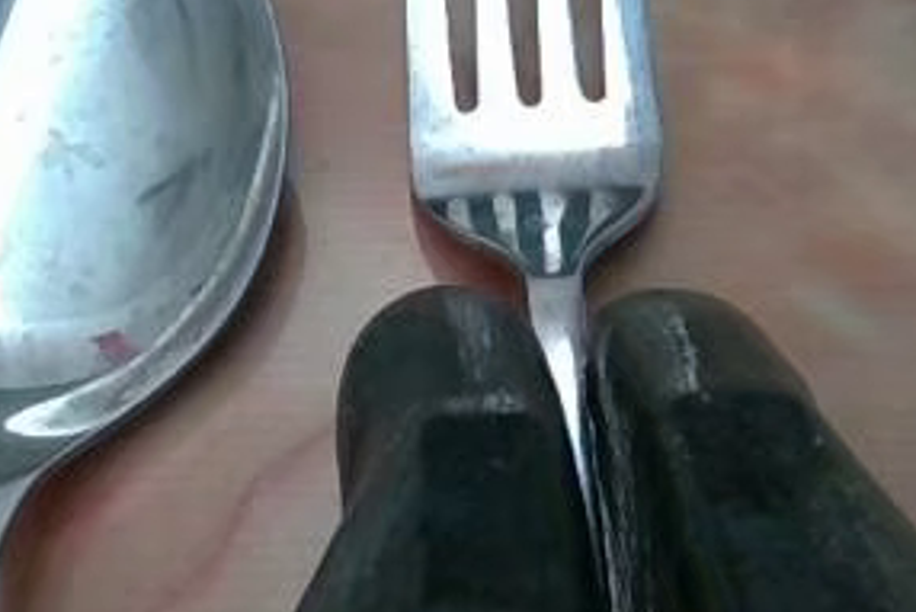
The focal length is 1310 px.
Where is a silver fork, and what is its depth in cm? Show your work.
Pixel: (549, 177)
Edge pixels: (410, 137), (656, 127)
Size in the image = √((656 − 410)² + (137 − 127)²) = 246 px
True size ≈ 2.4 cm
Distance from the camera = focal length × true size ÷ size in the image = 1310 × 2.4 ÷ 246 = 12.8 cm
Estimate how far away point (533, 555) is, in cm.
7.2
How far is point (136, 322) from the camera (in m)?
0.109
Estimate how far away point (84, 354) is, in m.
0.108
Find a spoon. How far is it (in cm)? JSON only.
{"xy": [65, 107], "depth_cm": 11.3}
